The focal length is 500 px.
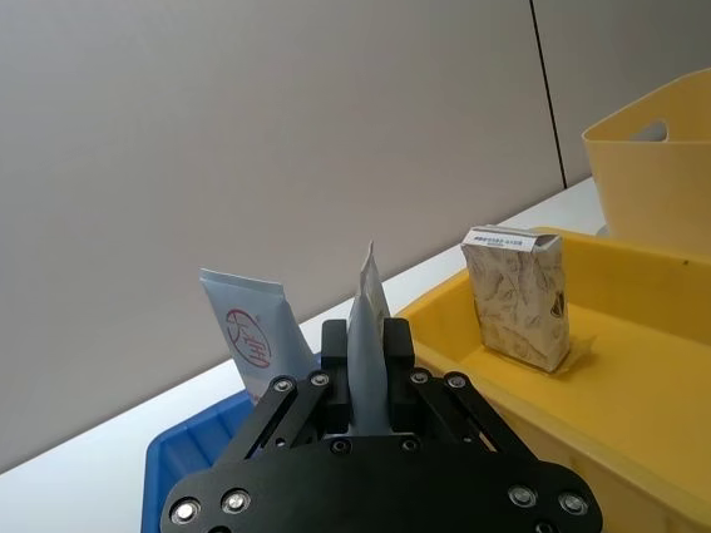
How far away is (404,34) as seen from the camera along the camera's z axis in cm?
53.9

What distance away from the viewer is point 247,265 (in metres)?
0.52

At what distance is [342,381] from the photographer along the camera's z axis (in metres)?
0.16

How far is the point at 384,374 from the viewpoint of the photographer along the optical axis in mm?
160

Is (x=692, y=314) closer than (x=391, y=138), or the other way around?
(x=692, y=314)

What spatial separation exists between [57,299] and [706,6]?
36.84 inches

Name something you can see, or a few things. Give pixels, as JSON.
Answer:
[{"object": "pouch", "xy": [366, 301]}]

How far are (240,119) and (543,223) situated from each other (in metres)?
0.37

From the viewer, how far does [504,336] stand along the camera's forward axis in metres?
0.39

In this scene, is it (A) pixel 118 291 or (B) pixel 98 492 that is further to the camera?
(A) pixel 118 291

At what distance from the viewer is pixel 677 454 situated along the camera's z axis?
0.918 feet

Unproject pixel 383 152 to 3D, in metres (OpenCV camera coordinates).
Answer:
(0.031, -0.129, 0.562)

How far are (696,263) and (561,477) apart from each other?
27.4cm

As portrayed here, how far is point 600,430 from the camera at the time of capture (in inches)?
12.14

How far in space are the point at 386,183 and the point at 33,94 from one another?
0.35 meters

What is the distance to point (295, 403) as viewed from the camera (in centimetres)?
14.5

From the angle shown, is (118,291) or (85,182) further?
(118,291)

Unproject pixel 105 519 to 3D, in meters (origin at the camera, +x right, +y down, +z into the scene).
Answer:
(-0.194, 0.197, 0.374)
